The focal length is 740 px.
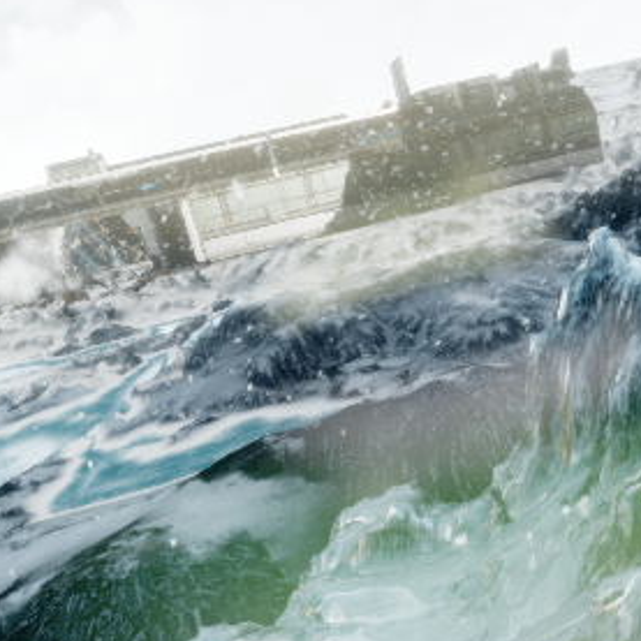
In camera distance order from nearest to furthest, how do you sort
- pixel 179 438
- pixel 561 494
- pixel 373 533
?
1. pixel 561 494
2. pixel 373 533
3. pixel 179 438

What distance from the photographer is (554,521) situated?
4.94 metres

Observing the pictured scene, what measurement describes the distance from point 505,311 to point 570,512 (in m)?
9.81

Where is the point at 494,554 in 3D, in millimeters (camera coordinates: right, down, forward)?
(1332, 1767, 5459)

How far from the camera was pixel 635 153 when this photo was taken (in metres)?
32.7

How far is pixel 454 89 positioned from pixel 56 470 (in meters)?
25.2

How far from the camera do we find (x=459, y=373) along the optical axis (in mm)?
10160

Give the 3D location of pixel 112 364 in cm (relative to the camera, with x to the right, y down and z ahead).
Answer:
(-547, 120, 2127)

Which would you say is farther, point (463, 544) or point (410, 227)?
point (410, 227)

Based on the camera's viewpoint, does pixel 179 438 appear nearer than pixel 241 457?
No

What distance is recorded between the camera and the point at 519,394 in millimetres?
9605

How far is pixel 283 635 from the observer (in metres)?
6.44

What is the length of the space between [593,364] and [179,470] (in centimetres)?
980

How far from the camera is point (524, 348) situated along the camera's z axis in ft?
44.6

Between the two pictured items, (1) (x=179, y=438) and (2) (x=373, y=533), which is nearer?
(2) (x=373, y=533)

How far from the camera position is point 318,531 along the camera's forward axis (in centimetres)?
890

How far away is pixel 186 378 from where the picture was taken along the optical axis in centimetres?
1763

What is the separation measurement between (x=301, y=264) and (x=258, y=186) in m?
5.34

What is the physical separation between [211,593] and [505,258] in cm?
1236

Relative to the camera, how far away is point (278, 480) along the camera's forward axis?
10.1 metres

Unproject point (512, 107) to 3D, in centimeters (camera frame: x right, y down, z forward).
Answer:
(872, -954, 3221)

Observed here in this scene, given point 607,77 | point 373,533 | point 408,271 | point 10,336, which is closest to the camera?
point 373,533

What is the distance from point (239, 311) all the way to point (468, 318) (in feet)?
19.8
